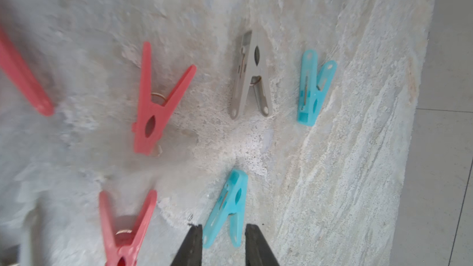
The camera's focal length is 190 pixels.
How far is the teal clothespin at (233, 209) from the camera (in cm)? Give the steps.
Actual size ≈ 2.3 cm
Endpoints: (213, 208), (244, 211)
Size in pixels = sqrt((244 - 213)^2 + (211 - 208)^2) = 31 px
Depth = focal length * actual size / size in pixels = 190 * 2.3 / 31 = 14.1 cm
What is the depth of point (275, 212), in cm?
17.4
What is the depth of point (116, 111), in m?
0.11
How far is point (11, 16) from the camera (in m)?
0.08
